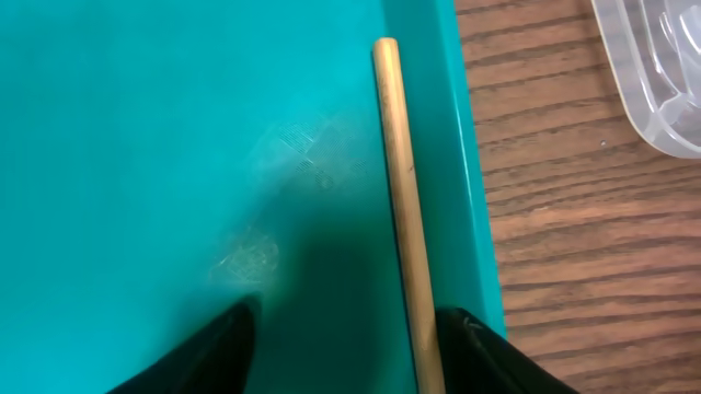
Q: Verify: TCP axis passes within 1.6 cm of the thin wooden chopstick at x=400, y=187.
A: Nope
Q: Would a 1 cm advance of the TCP along its approach vector fall short of the thin wooden chopstick at x=400, y=187?
A: Yep
Q: fingers -> the teal tray at x=164, y=130: lateral, vertical, depth? (in cm) A rough figure will do.
A: Move the gripper 5 cm left, 4 cm up and 3 cm forward.
